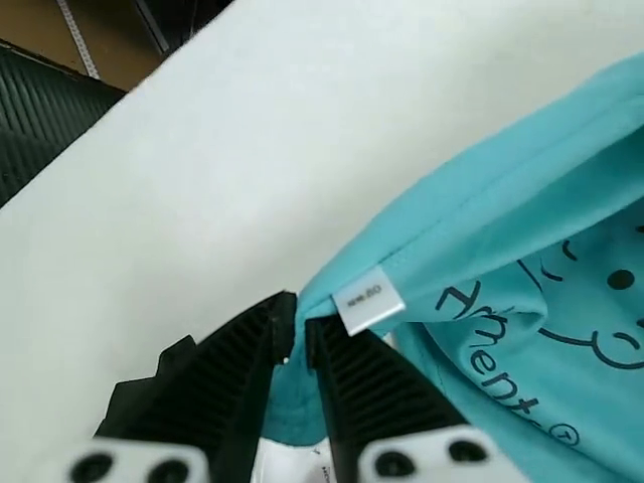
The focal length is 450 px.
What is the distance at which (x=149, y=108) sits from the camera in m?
0.353

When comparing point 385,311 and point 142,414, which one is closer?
point 142,414

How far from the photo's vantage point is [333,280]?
119 mm

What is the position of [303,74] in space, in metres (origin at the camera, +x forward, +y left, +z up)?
(0.300, 0.012, 0.108)

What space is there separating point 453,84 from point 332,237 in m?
0.113

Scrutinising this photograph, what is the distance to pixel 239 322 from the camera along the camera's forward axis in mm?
114

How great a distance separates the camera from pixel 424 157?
262 mm

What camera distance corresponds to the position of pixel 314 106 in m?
0.295

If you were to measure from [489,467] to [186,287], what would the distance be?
279 millimetres

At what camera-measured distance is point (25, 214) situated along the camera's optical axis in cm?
40.0

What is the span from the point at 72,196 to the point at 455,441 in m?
0.384

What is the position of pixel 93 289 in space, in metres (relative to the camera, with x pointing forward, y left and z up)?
(0.357, 0.179, -0.039)

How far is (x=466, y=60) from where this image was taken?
10.13 inches

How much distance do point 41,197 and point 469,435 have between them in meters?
0.419

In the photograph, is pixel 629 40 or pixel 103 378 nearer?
pixel 629 40

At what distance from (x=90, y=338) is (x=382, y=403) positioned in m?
0.330

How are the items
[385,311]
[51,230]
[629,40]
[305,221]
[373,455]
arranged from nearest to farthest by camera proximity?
[373,455] → [385,311] → [629,40] → [305,221] → [51,230]

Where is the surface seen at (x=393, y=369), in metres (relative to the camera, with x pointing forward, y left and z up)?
(0.098, -0.015, -0.028)

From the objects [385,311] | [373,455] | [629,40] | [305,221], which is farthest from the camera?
[305,221]

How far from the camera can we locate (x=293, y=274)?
0.948 ft

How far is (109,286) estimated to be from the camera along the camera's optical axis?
1.152ft

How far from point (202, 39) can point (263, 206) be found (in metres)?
0.139
